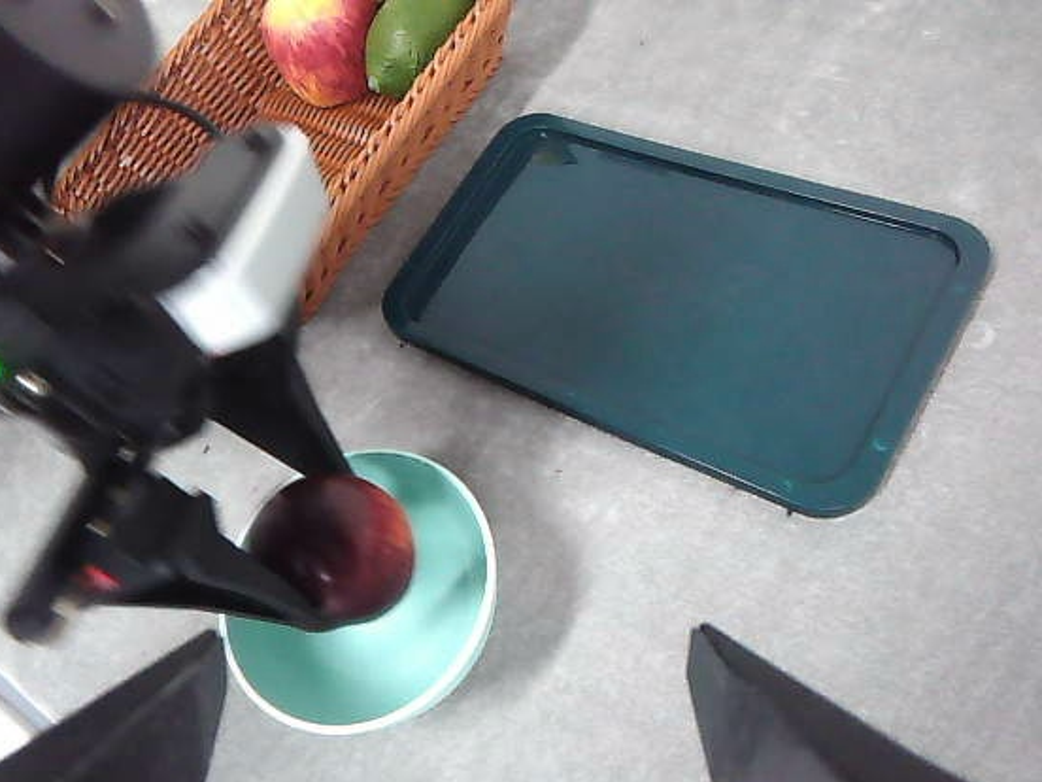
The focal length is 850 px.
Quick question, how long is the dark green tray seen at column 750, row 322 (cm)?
26.7 cm
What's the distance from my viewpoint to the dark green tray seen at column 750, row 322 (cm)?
40.8 cm
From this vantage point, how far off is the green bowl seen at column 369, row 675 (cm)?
38.1 cm
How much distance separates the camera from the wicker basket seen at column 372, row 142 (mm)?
448 mm
